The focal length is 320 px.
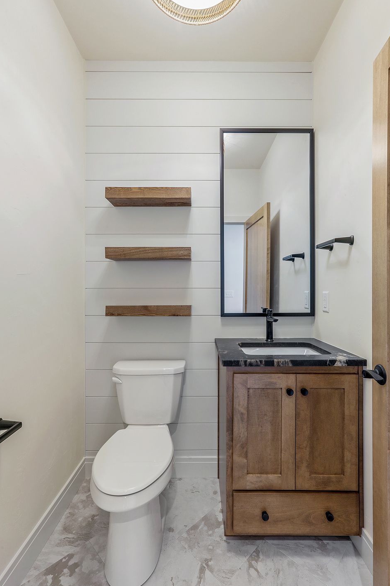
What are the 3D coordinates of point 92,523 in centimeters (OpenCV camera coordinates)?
(-53, 119, 163)

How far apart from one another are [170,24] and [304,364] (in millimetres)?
1889

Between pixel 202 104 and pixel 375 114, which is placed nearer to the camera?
pixel 375 114

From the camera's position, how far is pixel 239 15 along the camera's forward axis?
5.52ft

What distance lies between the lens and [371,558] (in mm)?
1331

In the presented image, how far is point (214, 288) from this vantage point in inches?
80.3

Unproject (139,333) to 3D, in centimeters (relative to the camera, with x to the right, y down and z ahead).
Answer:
(-35, 26, 204)

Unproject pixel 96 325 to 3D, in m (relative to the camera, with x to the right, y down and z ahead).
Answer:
(-0.63, 0.21, 2.04)

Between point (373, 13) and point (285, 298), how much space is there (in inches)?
54.8

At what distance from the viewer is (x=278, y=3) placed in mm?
1627

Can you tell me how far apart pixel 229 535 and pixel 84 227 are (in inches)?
72.5

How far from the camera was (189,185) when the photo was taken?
2028mm

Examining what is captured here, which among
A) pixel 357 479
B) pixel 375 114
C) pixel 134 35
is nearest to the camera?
pixel 375 114

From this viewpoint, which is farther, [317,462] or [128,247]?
[128,247]

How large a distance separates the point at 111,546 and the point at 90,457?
812 mm

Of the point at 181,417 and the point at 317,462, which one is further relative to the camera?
the point at 181,417

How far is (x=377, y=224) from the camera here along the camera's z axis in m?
1.05

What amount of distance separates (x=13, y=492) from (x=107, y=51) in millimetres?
2366

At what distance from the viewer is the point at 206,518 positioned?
5.46 ft

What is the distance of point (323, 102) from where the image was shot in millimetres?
1869

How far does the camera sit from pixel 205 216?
2.03m

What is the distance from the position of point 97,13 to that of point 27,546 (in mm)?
2565

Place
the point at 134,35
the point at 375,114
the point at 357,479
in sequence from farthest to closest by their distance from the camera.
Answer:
the point at 134,35, the point at 357,479, the point at 375,114
